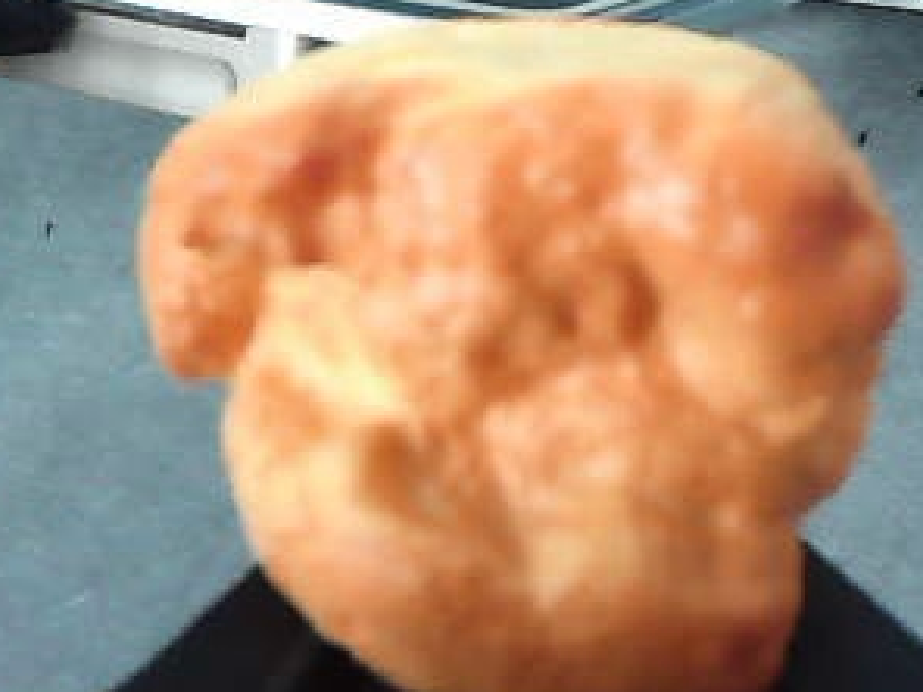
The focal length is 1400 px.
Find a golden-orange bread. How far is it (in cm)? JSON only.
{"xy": [541, 288], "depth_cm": 8.1}
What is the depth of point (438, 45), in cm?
9.8
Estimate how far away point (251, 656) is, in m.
0.088
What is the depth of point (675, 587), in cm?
8.0
